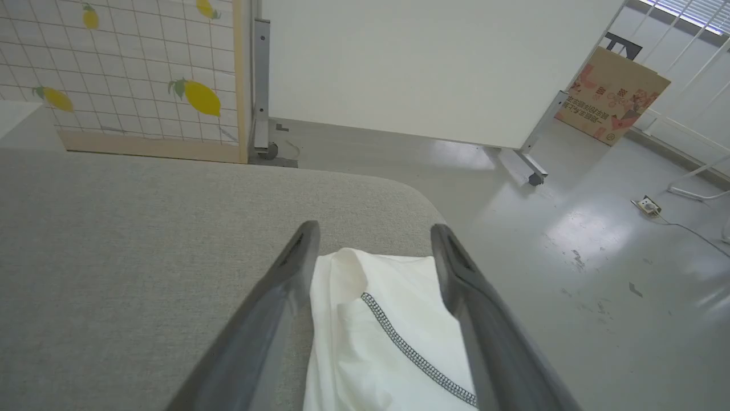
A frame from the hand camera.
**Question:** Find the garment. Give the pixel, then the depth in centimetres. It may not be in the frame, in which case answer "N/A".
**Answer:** 388,331, 20.5 cm

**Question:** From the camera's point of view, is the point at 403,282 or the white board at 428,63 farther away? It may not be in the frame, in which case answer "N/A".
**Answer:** When the white board at 428,63 and the point at 403,282 are compared by camera distance, the farther is the white board at 428,63.

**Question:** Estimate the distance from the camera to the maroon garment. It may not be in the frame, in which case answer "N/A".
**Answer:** N/A

